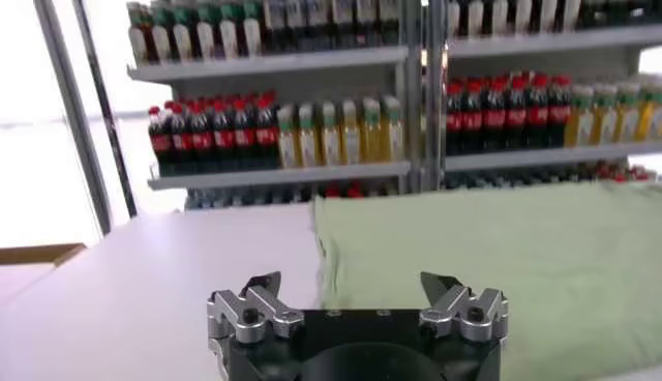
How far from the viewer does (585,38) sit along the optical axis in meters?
0.803

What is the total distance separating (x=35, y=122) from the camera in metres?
1.751

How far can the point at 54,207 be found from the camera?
1889 millimetres

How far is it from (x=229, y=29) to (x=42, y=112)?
155.4cm

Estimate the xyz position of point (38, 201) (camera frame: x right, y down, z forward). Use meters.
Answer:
(-1.643, 0.043, 1.870)

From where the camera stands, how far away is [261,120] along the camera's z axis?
88.6 cm

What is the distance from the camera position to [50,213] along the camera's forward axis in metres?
1.891

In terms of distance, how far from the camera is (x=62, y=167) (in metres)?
1.842

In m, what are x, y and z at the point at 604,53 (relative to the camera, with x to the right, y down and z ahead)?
(0.807, -0.417, 1.003)

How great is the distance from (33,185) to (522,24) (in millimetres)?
2379

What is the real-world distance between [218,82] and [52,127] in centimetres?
139.9

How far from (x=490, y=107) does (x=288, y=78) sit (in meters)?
0.564

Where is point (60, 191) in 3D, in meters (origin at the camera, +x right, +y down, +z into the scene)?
(-1.530, -0.014, 1.879)

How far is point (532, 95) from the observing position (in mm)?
862

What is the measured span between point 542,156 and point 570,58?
346 millimetres

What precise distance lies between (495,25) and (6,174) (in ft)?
7.797

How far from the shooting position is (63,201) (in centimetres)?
189.3

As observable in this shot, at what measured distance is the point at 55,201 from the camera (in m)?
1.886
